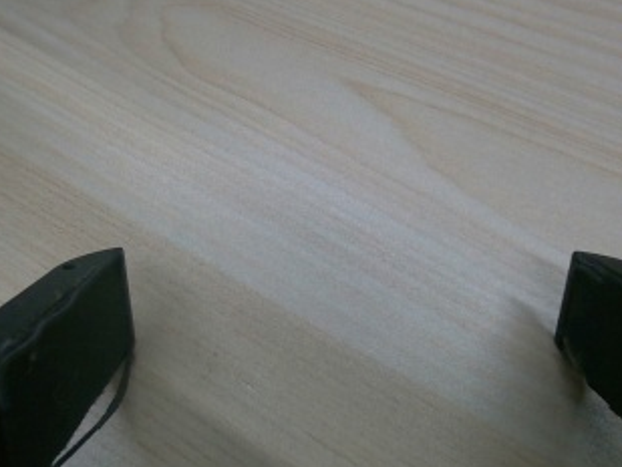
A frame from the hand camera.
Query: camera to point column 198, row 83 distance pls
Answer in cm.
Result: 13.2
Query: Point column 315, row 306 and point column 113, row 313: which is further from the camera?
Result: point column 315, row 306
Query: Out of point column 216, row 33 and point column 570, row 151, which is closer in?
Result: point column 570, row 151
